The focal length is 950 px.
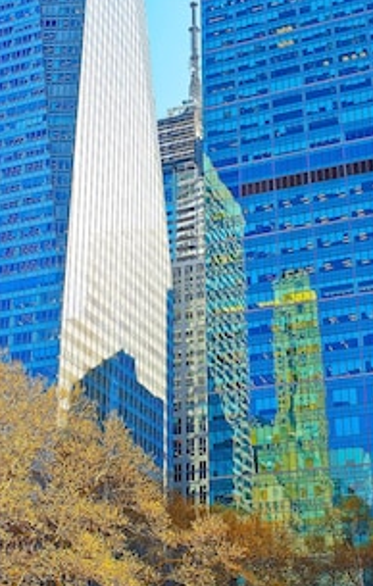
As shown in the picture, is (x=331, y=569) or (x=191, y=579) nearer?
(x=191, y=579)

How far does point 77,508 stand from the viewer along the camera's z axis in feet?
127

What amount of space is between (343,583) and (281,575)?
1264 cm

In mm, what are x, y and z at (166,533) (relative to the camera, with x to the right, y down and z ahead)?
(-1033, 12130, 48742)

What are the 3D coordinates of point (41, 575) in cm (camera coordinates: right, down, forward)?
(-574, 1115, 3814)

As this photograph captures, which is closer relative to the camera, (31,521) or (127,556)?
(31,521)

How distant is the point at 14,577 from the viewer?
36514 mm

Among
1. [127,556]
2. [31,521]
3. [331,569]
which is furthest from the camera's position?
[331,569]

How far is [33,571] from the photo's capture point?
37556 mm

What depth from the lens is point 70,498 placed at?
38.4 meters

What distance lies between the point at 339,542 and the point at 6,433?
48355 mm

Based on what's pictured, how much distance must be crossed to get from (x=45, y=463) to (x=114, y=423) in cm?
654

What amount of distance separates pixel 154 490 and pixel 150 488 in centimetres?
235

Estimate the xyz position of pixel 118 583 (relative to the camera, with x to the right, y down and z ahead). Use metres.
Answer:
(-2.89, 12.22, 40.75)

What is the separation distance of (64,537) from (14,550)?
2061mm

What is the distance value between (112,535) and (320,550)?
111ft

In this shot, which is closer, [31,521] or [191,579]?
[31,521]

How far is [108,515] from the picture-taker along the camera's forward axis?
40.6 metres

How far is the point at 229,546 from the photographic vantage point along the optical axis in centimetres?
5451

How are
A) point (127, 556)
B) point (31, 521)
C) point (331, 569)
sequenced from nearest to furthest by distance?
1. point (31, 521)
2. point (127, 556)
3. point (331, 569)

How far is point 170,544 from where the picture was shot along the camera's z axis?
5071 cm

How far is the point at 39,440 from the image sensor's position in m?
35.5

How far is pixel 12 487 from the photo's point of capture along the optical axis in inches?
1328
